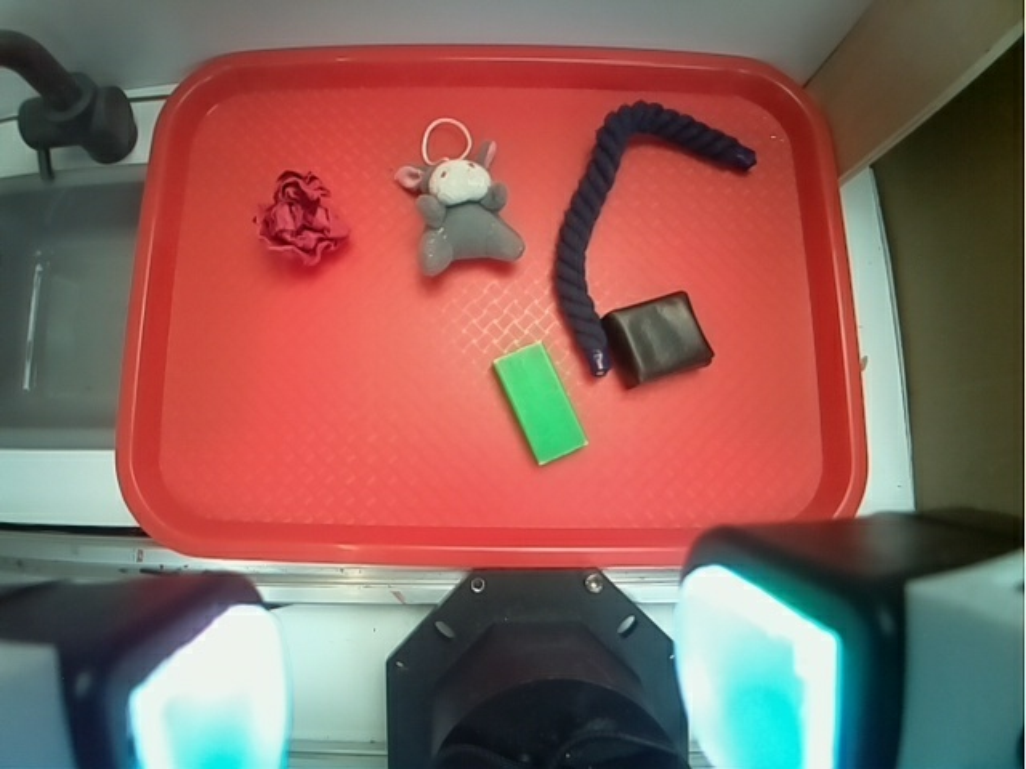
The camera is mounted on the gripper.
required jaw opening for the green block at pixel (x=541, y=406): 3.0 centimetres
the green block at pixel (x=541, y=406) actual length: 6.2 centimetres
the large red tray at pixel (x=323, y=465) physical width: 41.4 centimetres
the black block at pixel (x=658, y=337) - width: 4.8 centimetres
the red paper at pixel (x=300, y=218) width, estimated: 4.3 centimetres
